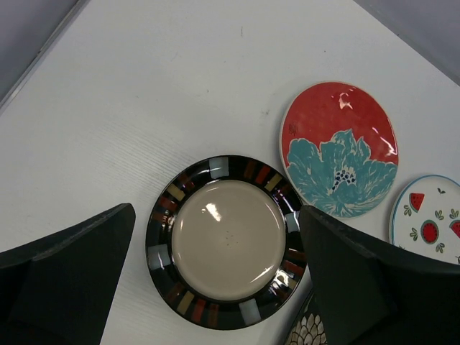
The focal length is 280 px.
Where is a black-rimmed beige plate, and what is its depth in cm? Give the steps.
Pixel: (226, 255)
Endpoints: (218, 157), (231, 329)
Apparent span = sqrt((231 - 218)**2 + (329 - 157)**2) = 172 px
Actual span ~ 22.0 cm
Distance from the camera = focal length * actual span / apparent span = 280 * 22.0 / 172 = 35.8 cm
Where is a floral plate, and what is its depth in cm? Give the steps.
Pixel: (339, 150)
Endpoints: (304, 91), (374, 207)
Apparent span = sqrt((374 - 304)**2 + (207 - 91)**2) = 135 px
Actual span ~ 21.1 cm
Distance from the camera = focal length * actual span / apparent span = 280 * 21.1 / 135 = 43.8 cm
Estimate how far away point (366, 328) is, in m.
0.079
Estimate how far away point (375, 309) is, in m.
0.074
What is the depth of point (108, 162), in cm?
35.5
